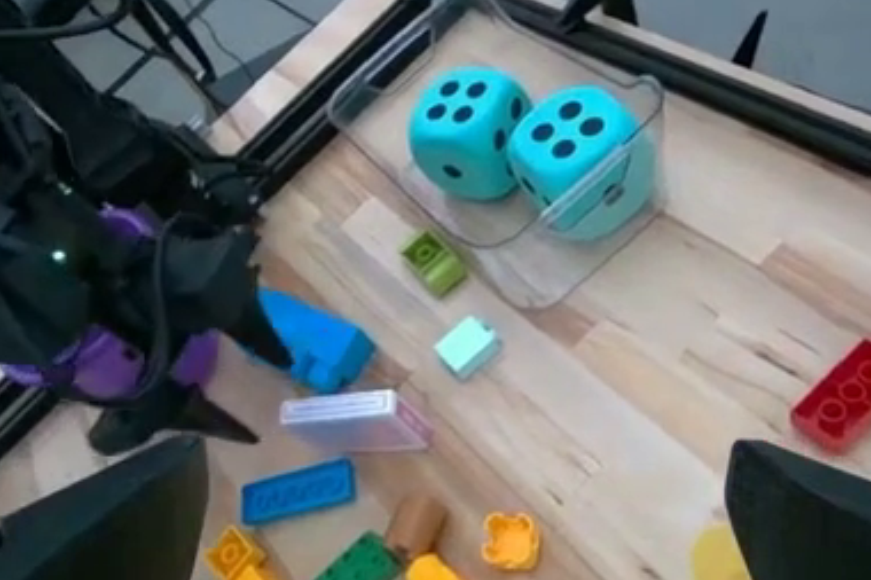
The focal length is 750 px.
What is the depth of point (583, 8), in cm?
67.1
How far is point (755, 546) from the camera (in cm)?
10.0
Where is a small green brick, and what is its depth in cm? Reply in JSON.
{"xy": [363, 569], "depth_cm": 51.2}
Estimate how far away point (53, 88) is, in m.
0.605
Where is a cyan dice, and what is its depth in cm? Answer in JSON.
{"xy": [471, 111], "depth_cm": 58.7}
